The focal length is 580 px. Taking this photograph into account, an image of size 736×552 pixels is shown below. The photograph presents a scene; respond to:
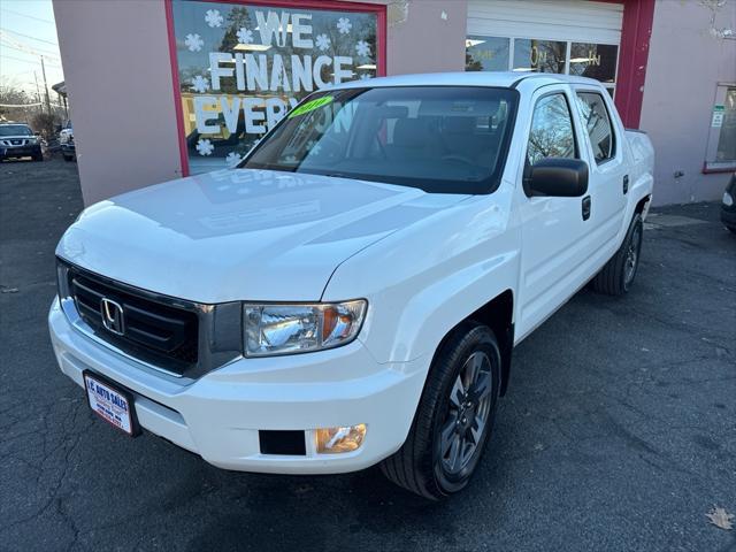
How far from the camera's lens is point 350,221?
7.54 feet

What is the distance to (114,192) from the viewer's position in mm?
6570

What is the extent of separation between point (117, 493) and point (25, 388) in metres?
1.45

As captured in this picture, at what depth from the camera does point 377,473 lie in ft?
9.29

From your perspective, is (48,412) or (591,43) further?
(591,43)

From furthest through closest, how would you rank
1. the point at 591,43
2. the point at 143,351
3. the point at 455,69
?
the point at 591,43 → the point at 455,69 → the point at 143,351

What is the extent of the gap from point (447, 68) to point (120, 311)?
22.3 ft

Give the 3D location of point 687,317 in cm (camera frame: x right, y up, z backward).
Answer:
(277, -36, -500)

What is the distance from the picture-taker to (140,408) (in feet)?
7.15

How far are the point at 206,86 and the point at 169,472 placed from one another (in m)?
5.33

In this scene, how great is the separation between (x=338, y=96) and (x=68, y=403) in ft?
8.42

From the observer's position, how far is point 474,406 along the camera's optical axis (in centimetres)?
268

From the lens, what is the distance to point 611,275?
5.27 m

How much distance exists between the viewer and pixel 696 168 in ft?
35.0

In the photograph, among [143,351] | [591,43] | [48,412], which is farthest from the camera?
[591,43]

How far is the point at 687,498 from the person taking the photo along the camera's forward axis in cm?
266

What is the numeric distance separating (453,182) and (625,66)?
353 inches

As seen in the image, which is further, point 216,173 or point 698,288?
point 698,288

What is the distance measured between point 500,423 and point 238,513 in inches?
60.4

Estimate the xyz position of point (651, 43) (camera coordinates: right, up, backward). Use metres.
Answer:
(4.74, 3.89, -9.64)

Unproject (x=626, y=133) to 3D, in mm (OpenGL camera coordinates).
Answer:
(2337, 1285, -5223)

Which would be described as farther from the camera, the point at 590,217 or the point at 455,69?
the point at 455,69

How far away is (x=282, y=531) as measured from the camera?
8.05 feet
